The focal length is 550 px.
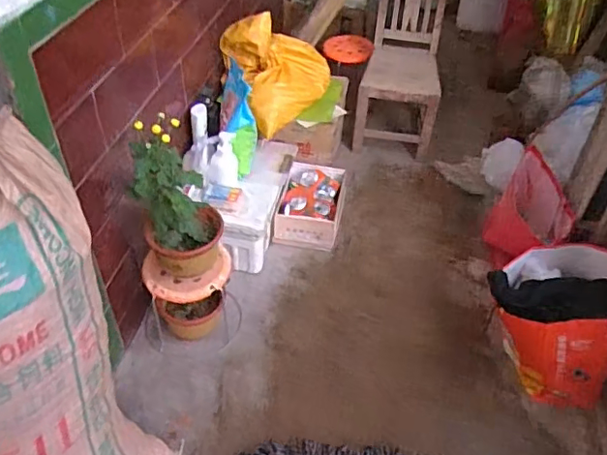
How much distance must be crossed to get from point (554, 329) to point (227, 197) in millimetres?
908

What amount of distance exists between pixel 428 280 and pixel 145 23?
99.0cm

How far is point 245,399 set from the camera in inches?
52.63

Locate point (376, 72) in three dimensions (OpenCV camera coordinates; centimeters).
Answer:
(24.6, -52.5, 185.3)

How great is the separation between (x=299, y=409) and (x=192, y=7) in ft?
3.336

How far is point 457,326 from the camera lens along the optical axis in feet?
4.769

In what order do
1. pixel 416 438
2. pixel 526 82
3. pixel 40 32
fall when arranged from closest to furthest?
pixel 40 32 < pixel 416 438 < pixel 526 82

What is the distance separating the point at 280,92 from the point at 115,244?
0.695m

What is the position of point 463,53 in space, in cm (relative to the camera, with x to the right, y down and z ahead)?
(59.8, -65.0, 205.1)

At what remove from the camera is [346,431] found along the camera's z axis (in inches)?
50.28

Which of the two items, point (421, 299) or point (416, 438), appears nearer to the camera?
point (416, 438)

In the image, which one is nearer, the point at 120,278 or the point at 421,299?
the point at 120,278

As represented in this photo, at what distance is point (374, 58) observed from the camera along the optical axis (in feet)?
6.109

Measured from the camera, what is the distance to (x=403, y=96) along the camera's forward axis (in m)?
1.843

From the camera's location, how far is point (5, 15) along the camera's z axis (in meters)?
0.788

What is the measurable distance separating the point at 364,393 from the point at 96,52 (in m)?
0.966

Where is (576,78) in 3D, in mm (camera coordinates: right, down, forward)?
(886, -482, 1780)

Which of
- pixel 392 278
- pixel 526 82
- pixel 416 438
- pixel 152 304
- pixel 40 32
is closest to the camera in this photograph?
pixel 40 32

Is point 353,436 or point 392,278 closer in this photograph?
point 353,436

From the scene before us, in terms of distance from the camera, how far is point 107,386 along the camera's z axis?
101.6 centimetres

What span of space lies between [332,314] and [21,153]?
96.2 centimetres

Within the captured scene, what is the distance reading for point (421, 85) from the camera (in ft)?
6.104

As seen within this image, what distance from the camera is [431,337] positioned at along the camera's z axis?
1.437 m
